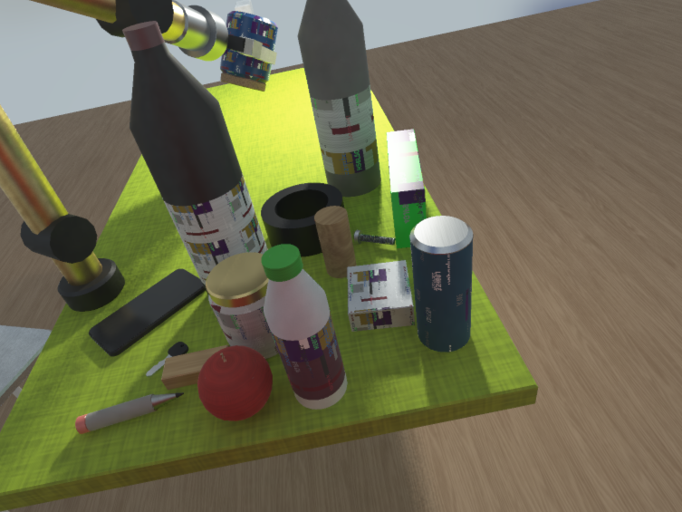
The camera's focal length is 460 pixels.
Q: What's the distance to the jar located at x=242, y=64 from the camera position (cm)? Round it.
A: 76 cm
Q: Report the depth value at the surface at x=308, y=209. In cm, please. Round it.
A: 68 cm
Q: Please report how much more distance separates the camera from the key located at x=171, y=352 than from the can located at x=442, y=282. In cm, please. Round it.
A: 12 cm
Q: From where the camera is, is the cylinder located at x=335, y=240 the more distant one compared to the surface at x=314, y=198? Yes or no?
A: no
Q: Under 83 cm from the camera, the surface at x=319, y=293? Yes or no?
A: yes
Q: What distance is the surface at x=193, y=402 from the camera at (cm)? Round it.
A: 46 cm
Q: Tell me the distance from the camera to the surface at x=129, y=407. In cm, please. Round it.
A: 45 cm
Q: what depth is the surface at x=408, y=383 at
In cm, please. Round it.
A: 44 cm
